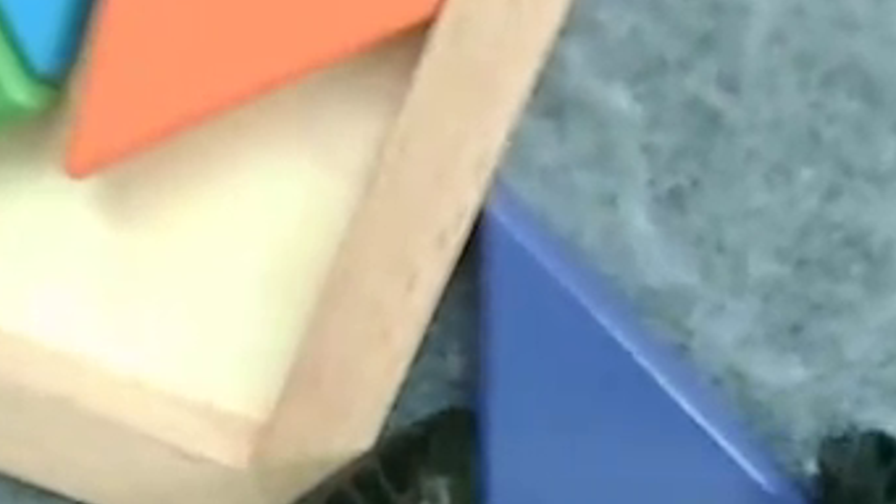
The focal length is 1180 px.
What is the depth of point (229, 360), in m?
0.11
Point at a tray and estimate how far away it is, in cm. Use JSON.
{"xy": [500, 43], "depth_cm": 9.8}
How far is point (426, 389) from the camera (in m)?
0.12
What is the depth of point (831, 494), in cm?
11.1
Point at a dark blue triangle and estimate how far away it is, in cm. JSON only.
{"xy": [589, 502], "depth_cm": 10.9}
